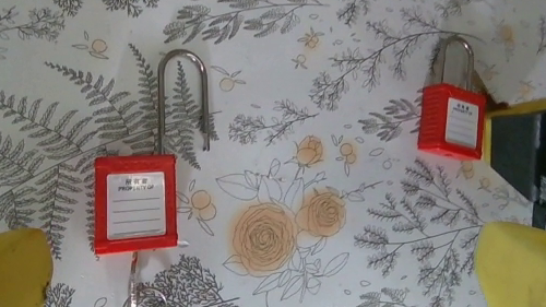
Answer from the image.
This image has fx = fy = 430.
(1) Shifting the gripper to the camera's right: is that moving closer to the long-shackle padlock at pixel (134, 202)?
Solution: no
(2) Suppose a robot must pull the ringed key at pixel (143, 304), not push it, so it ends up further off-centre in the image. Which side of the ringed key at pixel (143, 304) should the gripper hold, left or right?
Solution: left
(3) Suppose a robot drags the ringed key at pixel (143, 304) a little to the left. Relative to the image, is that toward the centre or away from the centre?
Solution: away from the centre
